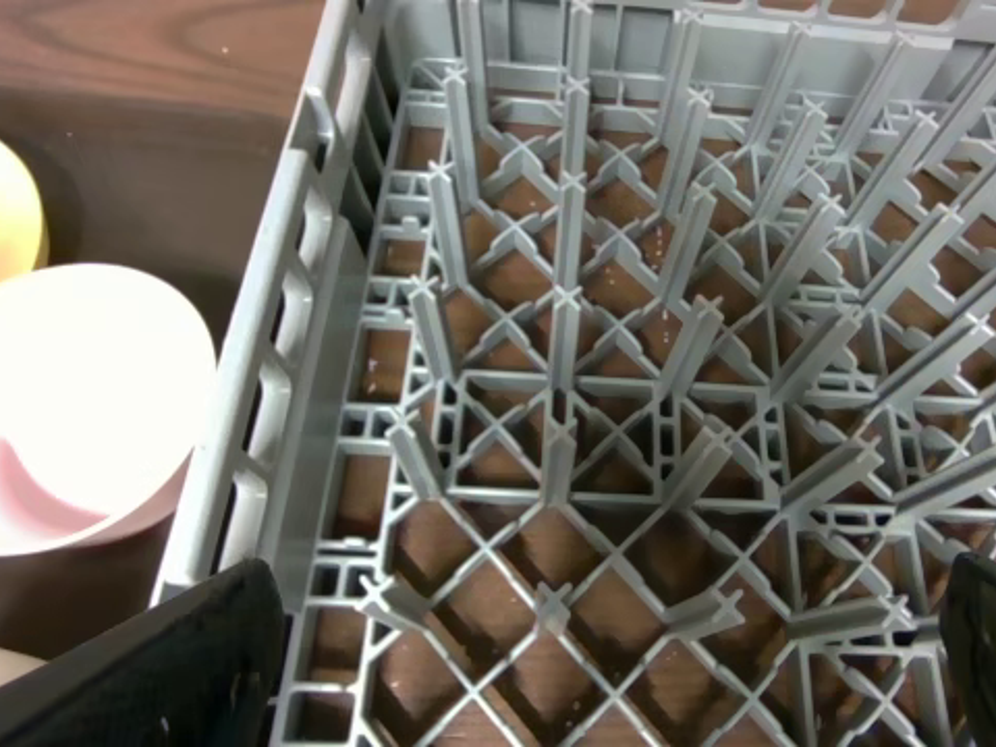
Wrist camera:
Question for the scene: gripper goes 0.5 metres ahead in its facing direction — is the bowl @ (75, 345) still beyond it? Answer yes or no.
No.
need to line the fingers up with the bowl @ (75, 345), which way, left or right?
Left.
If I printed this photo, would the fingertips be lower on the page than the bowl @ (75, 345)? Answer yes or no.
Yes.
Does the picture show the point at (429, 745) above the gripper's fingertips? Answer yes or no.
No.
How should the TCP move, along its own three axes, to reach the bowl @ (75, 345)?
0.228 metres left / 0.040 metres down / 0.195 metres forward.
